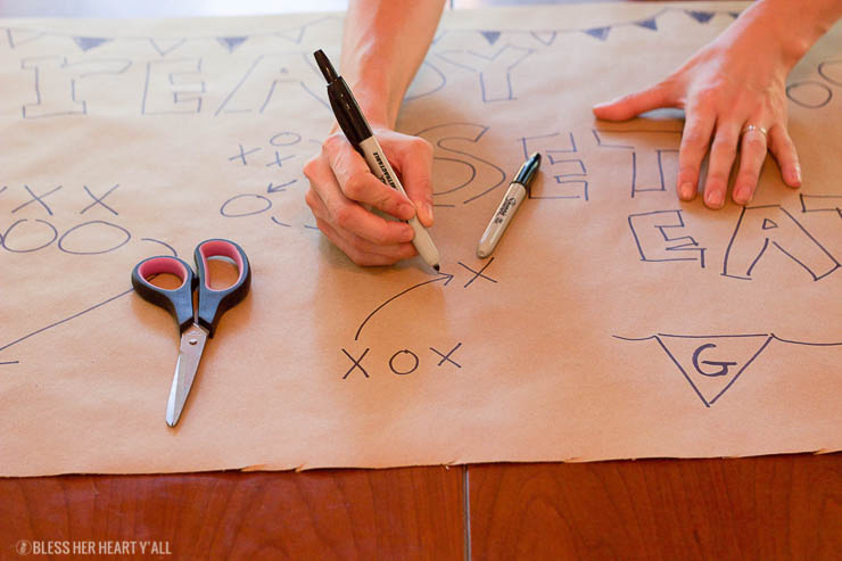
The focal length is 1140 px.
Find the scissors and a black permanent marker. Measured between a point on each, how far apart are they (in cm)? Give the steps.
Scissors: at (184, 305), depth ≈ 63.0 cm
Black permanent marker: at (370, 147), depth ≈ 64.5 cm
Difference across the image ≈ 13.5 cm
Depth difference = 64.5 − 63.0 = 1.5 cm
Straight-line distance = √(difference across the image² + depth difference²) = √(13.5² + 1.5²) = 13.6 cm
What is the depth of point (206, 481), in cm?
56.6
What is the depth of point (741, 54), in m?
0.789
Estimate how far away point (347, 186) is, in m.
0.638
